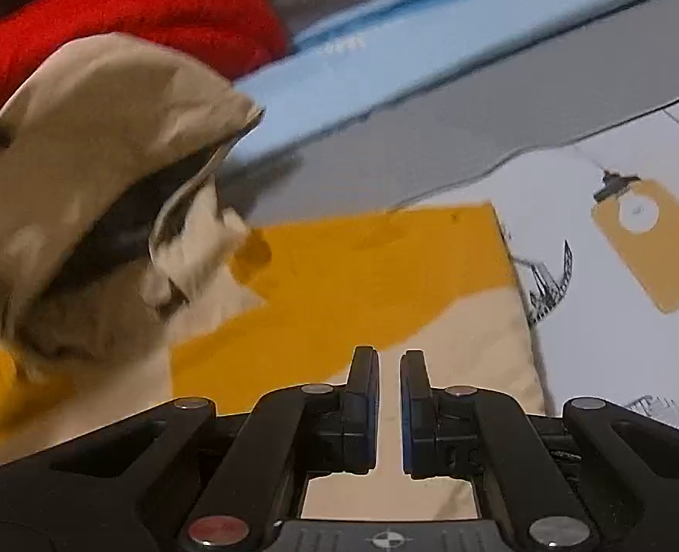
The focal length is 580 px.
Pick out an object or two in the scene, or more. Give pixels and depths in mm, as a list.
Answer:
- jacket (396,281): 385 mm

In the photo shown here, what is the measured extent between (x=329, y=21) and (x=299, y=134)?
0.306m

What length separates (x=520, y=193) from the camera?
42.5 cm

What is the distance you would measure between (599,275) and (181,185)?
0.336m

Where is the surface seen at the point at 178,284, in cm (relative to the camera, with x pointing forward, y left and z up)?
(42.4, 12.1, -0.8)

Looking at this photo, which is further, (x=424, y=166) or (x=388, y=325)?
(x=424, y=166)

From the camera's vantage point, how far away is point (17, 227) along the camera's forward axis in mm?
364

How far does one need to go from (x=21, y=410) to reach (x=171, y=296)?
6.62 inches

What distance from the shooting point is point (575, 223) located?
383mm

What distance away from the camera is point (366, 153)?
0.546 meters

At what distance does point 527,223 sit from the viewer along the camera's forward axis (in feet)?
1.316

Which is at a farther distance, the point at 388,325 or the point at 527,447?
the point at 388,325

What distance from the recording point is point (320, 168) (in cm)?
55.5

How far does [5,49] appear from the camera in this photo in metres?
0.602

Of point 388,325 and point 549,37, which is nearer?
point 388,325

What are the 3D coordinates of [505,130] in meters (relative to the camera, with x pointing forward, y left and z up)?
(0.490, -0.149, 0.130)

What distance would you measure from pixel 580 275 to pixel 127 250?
0.349 metres

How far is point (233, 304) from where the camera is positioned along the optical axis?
0.413 metres
